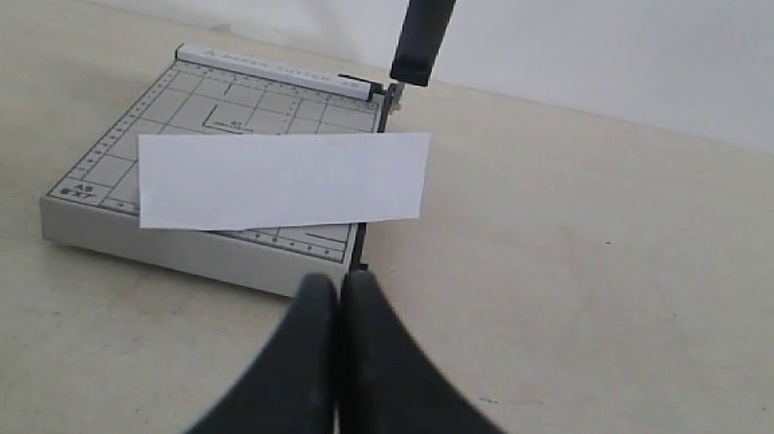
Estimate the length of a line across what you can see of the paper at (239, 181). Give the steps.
Actual size ≈ 17.9 cm
Endpoints: (140, 183), (423, 180)
Size in pixels = √((423 − 140)² + (183 − 180)²) = 283 px
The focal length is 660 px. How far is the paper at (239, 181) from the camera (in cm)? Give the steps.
Depth = focal length × actual size / size in pixels = 660 × 17.9 / 283 = 41.7 cm
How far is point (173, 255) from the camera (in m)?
0.38
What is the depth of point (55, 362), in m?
0.33
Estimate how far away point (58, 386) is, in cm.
31.5
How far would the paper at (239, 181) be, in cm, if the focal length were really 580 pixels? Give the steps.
Depth = focal length × actual size / size in pixels = 580 × 17.9 / 283 = 36.7 cm
